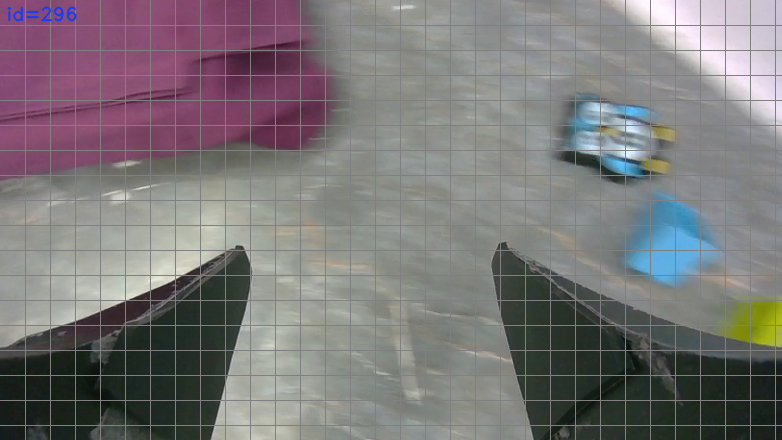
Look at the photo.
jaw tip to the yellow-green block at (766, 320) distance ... 29.4 cm
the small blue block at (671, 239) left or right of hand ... right
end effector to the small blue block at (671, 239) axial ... 7.8 cm
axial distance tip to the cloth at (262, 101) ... 12.2 cm
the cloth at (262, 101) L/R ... left
